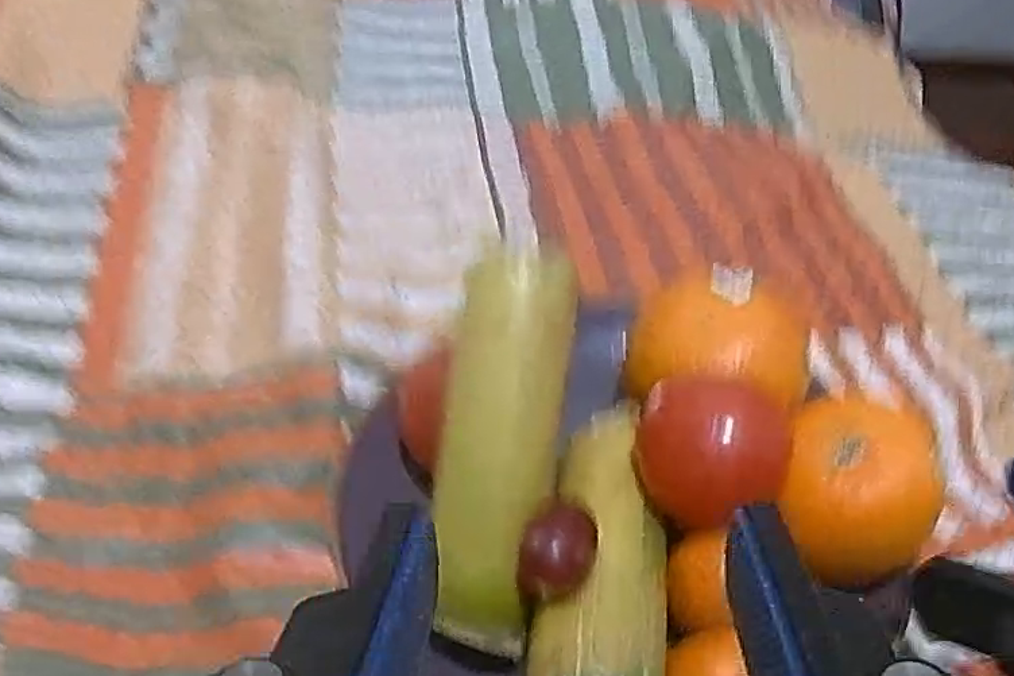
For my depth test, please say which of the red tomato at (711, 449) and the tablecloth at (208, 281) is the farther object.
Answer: The tablecloth.
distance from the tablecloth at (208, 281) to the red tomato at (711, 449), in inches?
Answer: About 8.5in.
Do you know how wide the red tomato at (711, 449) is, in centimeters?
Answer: About 4.4cm.
